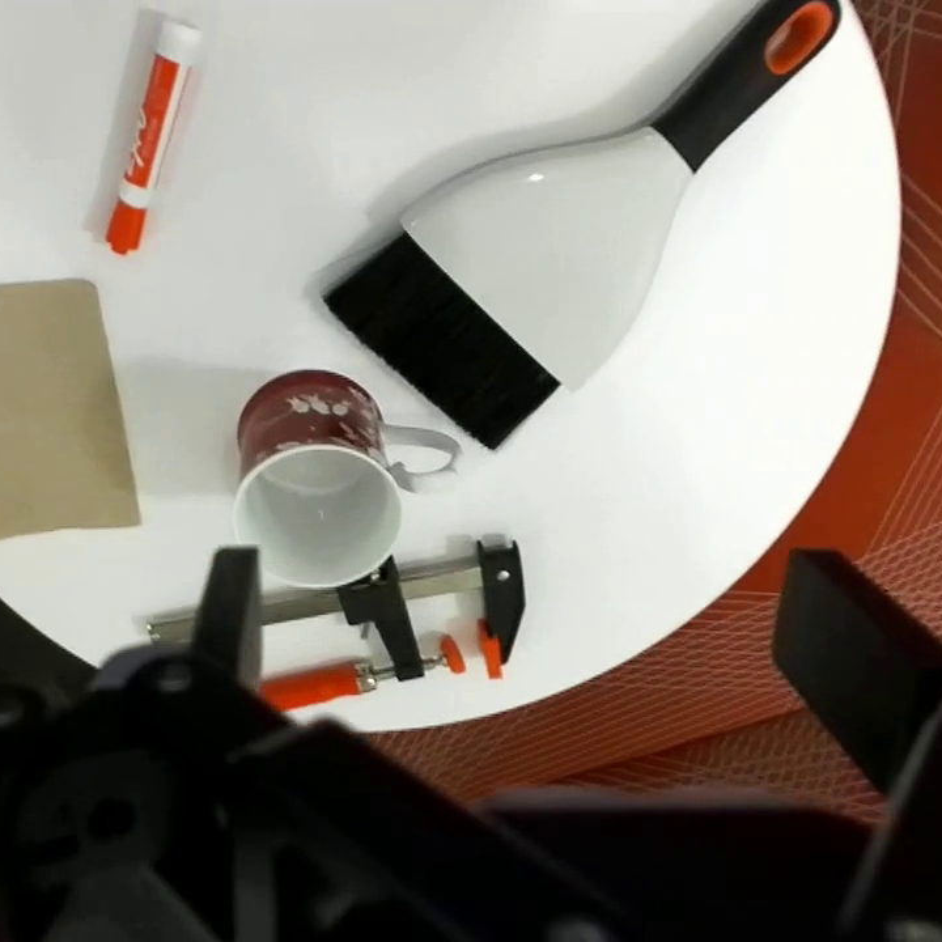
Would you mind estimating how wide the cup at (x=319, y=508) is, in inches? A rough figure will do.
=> approx. 4 in
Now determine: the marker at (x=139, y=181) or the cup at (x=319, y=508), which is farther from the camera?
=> the cup
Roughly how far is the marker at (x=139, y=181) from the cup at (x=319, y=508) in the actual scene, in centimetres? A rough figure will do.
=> approx. 21 cm
